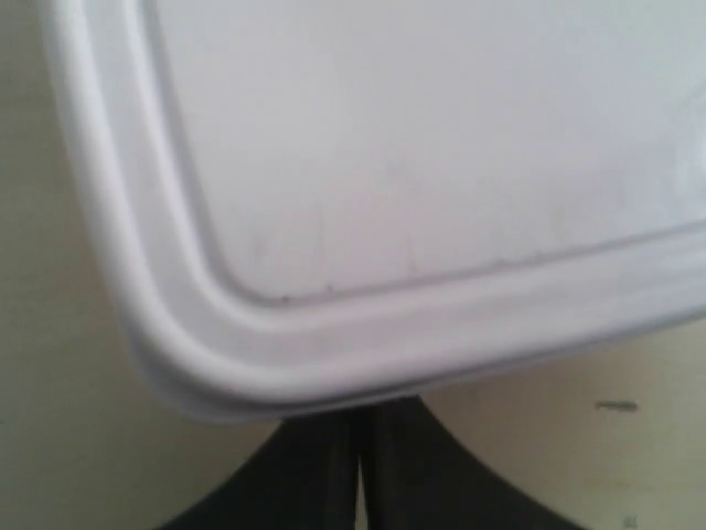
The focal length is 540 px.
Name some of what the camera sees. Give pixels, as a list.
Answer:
- container (418, 167)

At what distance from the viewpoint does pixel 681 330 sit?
16.9 cm

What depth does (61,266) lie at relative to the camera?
134mm

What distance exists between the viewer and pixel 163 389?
0.451ft

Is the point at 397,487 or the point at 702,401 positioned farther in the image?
the point at 702,401

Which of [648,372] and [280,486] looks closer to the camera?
[280,486]

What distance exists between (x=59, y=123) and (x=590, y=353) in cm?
15.9

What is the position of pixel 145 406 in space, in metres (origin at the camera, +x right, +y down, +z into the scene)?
(-0.051, 0.041, 0.135)

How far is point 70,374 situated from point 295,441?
8.0cm

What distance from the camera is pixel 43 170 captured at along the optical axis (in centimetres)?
13.5

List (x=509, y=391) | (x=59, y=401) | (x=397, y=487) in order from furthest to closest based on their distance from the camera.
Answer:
(x=509, y=391) → (x=59, y=401) → (x=397, y=487)

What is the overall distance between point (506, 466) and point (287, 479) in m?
0.106

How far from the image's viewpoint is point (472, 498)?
0.064 metres

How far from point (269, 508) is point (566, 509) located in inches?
5.00

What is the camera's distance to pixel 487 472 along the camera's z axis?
71 millimetres

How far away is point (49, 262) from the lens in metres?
0.133

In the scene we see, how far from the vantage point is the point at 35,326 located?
132 millimetres

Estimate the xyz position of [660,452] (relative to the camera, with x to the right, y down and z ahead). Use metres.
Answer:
(0.093, 0.063, 0.164)
